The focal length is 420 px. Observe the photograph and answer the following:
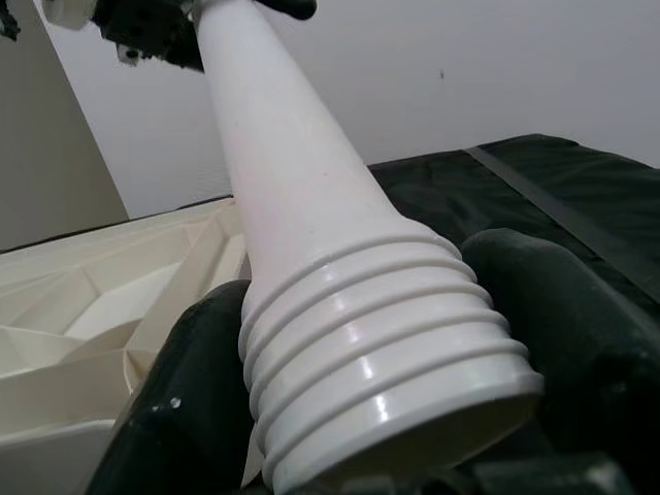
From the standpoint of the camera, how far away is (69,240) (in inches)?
15.67

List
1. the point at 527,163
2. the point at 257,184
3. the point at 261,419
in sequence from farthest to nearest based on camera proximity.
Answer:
the point at 527,163 > the point at 257,184 > the point at 261,419

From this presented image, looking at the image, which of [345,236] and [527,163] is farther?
[527,163]

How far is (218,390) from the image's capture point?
0.064 metres

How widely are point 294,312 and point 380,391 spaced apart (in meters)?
0.016

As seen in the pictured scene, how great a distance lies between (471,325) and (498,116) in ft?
1.833

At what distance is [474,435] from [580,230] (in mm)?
327

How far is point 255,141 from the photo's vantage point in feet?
0.356

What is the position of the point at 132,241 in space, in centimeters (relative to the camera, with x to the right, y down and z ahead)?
(-18.0, 0.0, 37.8)

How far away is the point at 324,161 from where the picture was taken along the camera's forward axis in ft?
0.306

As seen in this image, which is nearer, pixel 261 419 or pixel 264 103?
pixel 261 419

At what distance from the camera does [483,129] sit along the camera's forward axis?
55.7cm

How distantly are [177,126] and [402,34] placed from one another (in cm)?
34.4

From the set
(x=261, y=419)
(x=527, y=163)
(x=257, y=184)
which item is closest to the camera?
(x=261, y=419)

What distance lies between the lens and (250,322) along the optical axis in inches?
2.63

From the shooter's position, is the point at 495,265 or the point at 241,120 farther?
the point at 241,120

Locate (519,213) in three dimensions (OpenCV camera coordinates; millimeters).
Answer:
(176, -26, 392)

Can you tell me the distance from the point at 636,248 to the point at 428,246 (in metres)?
0.296

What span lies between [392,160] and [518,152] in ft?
0.539

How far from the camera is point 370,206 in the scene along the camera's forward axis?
0.259 feet

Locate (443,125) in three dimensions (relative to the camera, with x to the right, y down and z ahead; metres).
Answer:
(0.152, -0.157, 0.565)

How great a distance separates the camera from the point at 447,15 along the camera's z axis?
536 millimetres

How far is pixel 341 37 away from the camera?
56.0 centimetres
